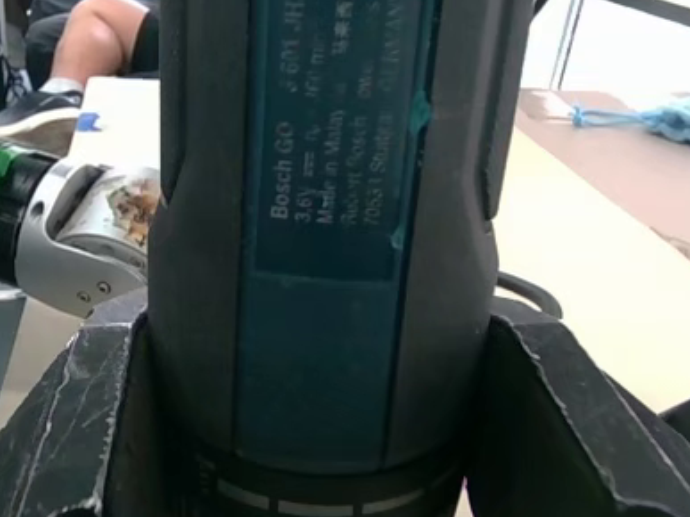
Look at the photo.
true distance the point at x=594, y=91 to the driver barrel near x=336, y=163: 87 centimeters
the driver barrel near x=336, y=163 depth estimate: 6 centimeters
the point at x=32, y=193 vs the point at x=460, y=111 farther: The point at x=32, y=193
